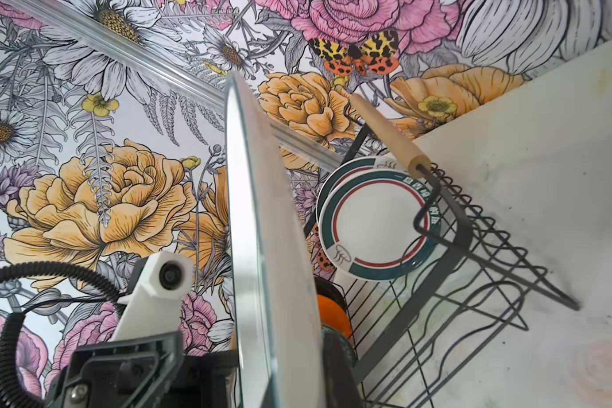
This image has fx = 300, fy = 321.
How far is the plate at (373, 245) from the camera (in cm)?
46.6
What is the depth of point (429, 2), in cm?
38.0
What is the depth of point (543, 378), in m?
0.26
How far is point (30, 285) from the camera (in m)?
0.59
